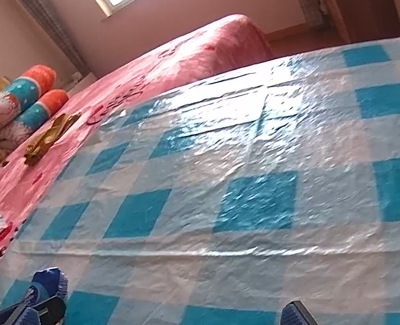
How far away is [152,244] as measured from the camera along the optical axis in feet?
0.764

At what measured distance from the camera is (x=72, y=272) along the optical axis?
24.8 cm

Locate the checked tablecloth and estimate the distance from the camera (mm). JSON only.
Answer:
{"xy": [261, 241], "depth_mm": 189}

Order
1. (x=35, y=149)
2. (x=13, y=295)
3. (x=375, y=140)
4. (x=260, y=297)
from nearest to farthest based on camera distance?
(x=260, y=297) < (x=375, y=140) < (x=13, y=295) < (x=35, y=149)

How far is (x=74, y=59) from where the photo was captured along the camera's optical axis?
2988 mm

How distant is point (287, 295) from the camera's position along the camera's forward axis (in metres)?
0.151

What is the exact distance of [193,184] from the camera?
27.1 cm

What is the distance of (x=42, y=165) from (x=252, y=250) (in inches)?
42.38

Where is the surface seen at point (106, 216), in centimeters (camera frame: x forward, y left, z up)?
(29.6, 9.3, -5.3)

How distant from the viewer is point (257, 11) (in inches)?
95.49

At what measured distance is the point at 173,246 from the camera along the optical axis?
0.723 feet

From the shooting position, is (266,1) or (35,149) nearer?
(35,149)

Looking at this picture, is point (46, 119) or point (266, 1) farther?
point (266, 1)

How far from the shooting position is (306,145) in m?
0.246

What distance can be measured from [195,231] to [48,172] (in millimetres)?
885

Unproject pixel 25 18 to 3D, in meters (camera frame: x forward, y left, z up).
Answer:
(2.788, 1.826, 1.707)

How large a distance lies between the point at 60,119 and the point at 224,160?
127.9cm

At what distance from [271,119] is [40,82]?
2282 mm
